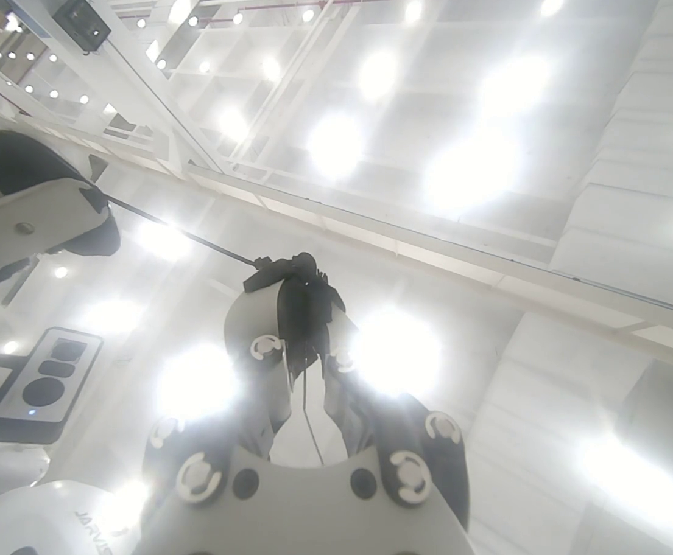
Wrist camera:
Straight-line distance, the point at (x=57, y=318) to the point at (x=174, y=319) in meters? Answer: 2.28 m
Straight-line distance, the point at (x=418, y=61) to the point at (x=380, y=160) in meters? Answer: 1.53 m
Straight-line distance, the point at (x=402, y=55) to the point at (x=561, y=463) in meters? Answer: 4.86 m
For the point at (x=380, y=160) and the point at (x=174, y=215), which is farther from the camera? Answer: The point at (x=174, y=215)
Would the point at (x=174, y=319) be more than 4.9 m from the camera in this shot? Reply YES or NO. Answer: NO
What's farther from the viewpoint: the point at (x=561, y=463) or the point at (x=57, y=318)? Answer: The point at (x=57, y=318)
